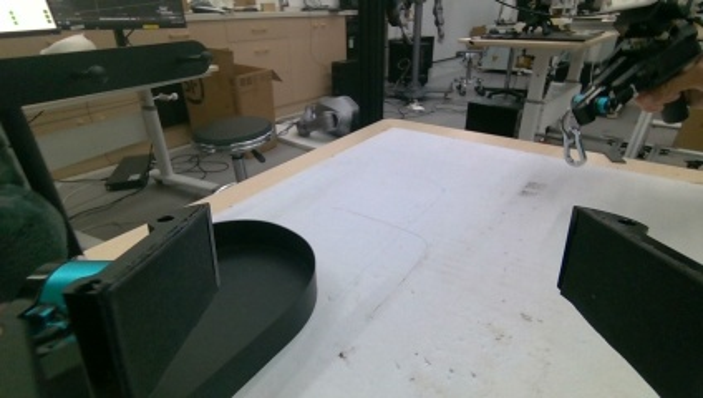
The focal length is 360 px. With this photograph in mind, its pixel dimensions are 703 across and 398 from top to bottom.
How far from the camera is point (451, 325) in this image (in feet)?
0.898

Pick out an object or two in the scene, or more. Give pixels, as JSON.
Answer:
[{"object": "lit monitor", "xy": [116, 14]}]

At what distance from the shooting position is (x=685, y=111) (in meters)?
0.408

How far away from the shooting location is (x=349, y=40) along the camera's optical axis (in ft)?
11.759

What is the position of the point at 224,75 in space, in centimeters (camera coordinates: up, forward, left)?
(72.9, 211.8, 75.1)

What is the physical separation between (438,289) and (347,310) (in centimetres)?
8.2

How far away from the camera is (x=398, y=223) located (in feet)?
1.325

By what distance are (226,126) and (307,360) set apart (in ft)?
4.309

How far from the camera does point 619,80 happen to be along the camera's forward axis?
397 millimetres

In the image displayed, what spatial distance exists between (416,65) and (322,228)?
3529mm

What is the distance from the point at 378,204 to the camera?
0.443 metres

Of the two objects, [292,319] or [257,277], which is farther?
[257,277]

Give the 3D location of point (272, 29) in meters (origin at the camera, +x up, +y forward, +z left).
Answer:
(1.375, 2.901, 0.641)

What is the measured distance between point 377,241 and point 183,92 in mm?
2424

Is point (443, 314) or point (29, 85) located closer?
point (29, 85)

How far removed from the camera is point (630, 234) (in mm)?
67

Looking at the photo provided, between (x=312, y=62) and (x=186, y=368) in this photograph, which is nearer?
(x=186, y=368)

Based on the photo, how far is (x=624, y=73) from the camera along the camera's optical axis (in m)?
0.402
